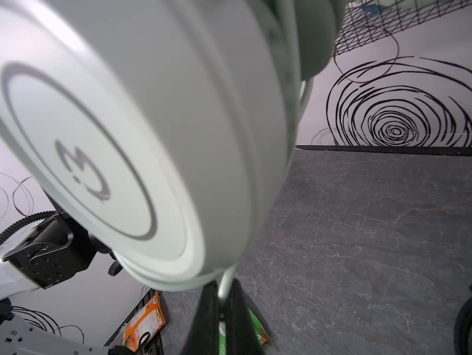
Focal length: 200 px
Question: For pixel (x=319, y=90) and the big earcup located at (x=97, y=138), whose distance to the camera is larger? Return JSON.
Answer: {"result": "pixel (x=319, y=90)"}

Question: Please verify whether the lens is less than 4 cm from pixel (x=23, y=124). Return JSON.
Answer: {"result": false}

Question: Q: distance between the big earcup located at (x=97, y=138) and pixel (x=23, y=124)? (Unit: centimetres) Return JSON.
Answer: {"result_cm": 4}

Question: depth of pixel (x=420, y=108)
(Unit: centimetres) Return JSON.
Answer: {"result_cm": 44}

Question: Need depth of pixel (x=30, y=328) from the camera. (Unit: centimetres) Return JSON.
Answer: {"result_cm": 31}

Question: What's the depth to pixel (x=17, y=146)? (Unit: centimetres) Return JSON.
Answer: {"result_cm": 8}

